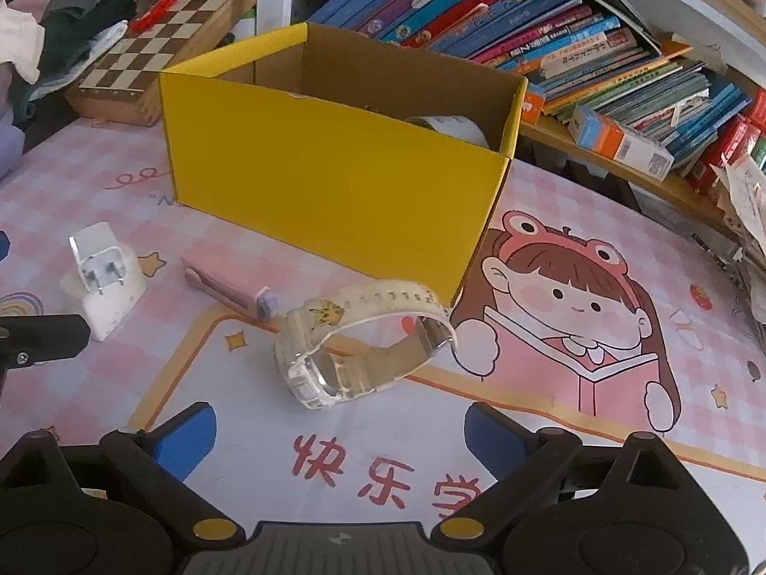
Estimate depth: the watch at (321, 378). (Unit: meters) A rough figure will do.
0.20 m

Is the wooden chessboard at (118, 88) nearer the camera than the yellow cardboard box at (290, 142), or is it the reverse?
the yellow cardboard box

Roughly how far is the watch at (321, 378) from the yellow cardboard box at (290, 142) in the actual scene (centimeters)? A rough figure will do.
14 cm

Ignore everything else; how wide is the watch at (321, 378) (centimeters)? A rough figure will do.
8 cm

